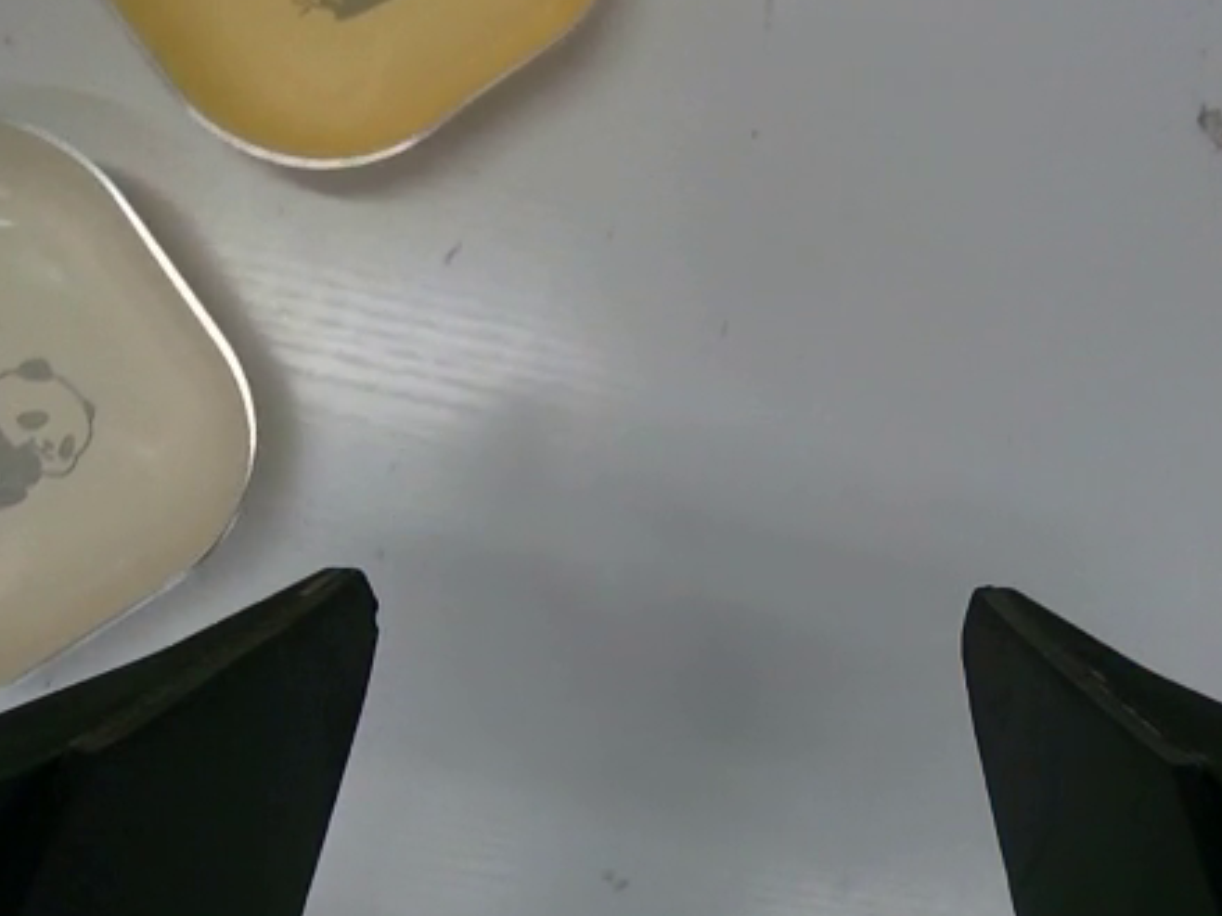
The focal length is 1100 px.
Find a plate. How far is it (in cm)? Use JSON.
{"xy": [34, 413], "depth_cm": 32.2}
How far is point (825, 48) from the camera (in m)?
0.362
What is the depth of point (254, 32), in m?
0.328
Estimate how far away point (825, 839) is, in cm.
37.5
